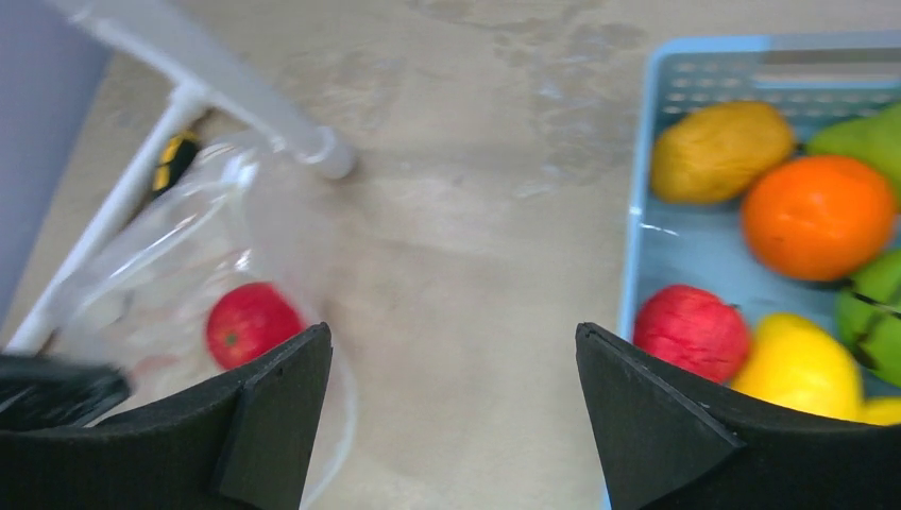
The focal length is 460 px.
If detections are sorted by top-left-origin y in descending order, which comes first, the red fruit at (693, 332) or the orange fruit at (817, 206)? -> the red fruit
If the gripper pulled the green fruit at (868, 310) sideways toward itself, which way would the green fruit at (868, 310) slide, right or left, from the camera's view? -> left
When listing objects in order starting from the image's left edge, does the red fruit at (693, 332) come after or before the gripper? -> after
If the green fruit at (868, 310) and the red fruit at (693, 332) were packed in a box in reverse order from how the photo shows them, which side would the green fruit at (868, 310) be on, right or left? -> left
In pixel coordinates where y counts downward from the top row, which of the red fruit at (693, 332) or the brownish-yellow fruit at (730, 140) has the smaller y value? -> the brownish-yellow fruit
